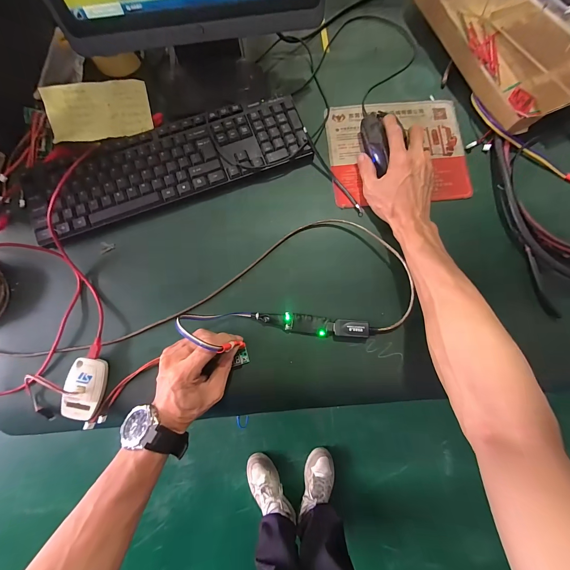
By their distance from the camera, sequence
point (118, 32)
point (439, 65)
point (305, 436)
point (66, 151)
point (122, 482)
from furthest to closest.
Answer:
point (305, 436) > point (439, 65) > point (66, 151) > point (118, 32) > point (122, 482)

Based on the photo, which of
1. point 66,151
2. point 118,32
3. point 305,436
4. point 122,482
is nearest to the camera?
point 122,482

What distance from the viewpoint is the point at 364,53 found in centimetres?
47.5

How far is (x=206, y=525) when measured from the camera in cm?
102.3

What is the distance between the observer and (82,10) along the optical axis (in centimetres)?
33.4

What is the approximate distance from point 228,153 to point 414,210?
284mm

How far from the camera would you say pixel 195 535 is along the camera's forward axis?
3.321ft

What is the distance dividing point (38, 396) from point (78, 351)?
7.8 centimetres

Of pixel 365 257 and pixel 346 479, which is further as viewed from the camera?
pixel 346 479

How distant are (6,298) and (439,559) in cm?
150.7

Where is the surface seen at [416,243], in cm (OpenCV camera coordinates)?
(17.2, -5.5, 35.4)

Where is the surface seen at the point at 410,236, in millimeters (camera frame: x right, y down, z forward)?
(169, -65, 361)

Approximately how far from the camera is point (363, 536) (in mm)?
1080

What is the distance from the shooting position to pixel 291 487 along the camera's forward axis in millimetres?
1021

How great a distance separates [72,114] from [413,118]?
548 millimetres

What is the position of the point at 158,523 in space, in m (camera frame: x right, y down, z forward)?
(-0.474, 0.895, 1.011)

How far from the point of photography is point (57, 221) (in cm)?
38.4

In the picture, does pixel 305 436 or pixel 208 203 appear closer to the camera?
pixel 208 203

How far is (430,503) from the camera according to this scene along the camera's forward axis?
1.084m

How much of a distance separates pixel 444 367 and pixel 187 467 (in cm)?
112.5

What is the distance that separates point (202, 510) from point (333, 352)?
106.6 cm

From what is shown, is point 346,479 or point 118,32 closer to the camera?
point 118,32

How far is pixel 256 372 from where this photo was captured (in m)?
0.402
